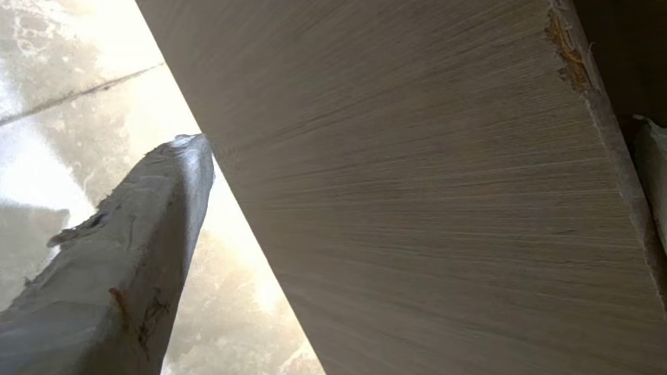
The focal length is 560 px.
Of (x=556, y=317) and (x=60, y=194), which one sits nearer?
(x=556, y=317)

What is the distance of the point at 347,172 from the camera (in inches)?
6.95

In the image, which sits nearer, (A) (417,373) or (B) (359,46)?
(B) (359,46)

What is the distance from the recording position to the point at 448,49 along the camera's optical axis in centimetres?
12.0

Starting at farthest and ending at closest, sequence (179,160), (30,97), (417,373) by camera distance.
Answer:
(30,97) → (417,373) → (179,160)

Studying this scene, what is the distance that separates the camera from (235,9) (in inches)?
7.37

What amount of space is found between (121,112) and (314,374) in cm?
28.3

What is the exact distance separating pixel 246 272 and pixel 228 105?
0.290 meters

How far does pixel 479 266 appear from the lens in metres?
0.144

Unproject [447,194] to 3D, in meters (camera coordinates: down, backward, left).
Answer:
(0.002, -0.142, -0.030)

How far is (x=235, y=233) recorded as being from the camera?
49.1 centimetres

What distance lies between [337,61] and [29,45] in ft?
1.229

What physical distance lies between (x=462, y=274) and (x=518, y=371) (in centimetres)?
3.2

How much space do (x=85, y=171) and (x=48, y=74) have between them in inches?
3.14

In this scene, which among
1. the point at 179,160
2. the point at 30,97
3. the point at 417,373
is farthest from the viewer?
the point at 30,97

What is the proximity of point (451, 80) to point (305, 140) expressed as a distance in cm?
7.6

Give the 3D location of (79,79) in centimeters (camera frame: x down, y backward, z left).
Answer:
(-8.5, -45.1, 19.9)

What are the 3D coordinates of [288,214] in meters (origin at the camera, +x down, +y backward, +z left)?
(0.011, -0.225, 0.018)

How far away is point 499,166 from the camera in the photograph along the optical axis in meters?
0.123

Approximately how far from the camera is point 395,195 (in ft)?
0.530

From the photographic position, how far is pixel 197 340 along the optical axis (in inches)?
18.57

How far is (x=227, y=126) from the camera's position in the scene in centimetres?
23.5
